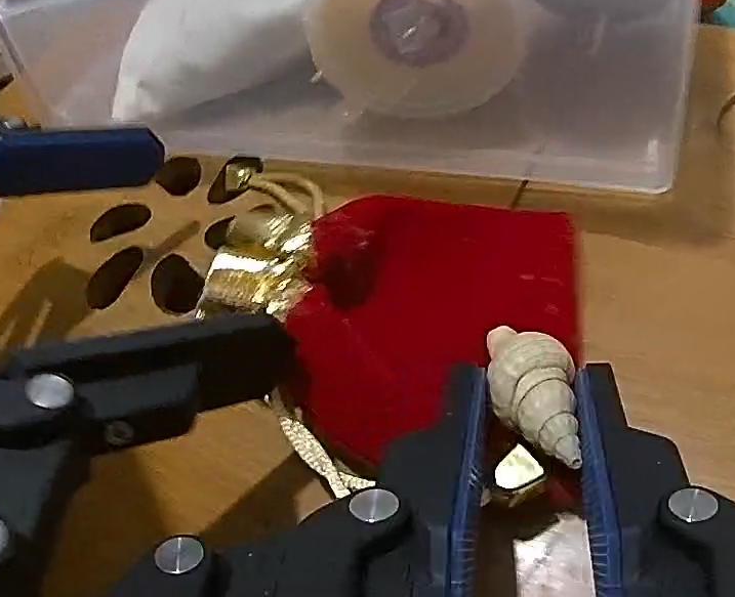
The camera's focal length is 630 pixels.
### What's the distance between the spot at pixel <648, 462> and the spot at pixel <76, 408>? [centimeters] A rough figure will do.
9 cm

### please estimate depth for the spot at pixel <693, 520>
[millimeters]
69 mm

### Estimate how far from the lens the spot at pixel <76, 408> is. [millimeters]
89 mm

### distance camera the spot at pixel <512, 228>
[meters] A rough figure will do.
0.16 m

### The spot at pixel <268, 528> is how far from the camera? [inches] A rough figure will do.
5 in

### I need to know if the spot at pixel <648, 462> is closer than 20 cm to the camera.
Yes

